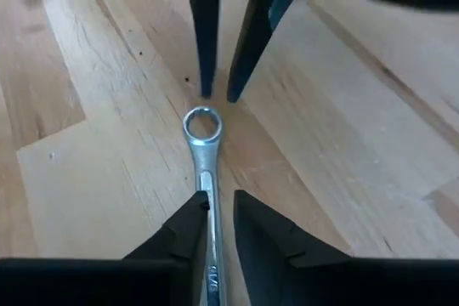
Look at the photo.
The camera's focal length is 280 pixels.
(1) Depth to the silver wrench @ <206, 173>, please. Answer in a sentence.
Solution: The camera depth at the silver wrench @ <206, 173> is 13.9 centimeters.
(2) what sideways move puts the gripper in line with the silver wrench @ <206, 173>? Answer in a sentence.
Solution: Lining my fingers up with the silver wrench @ <206, 173> takes a sideways move of 0.6 centimeters to the left.
